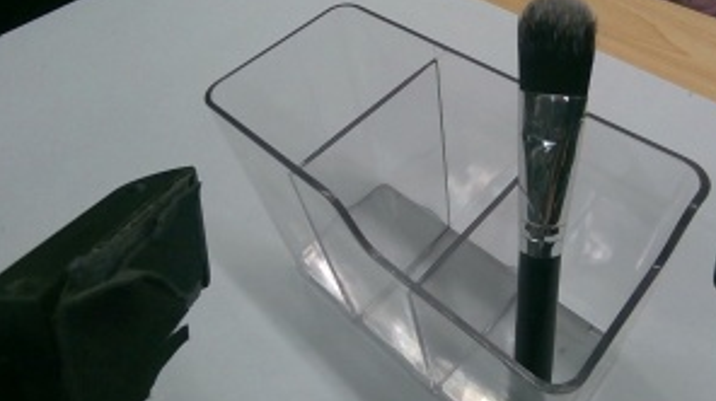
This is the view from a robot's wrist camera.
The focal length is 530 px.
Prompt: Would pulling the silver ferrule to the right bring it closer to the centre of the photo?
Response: no

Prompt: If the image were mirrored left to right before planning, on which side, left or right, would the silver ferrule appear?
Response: left

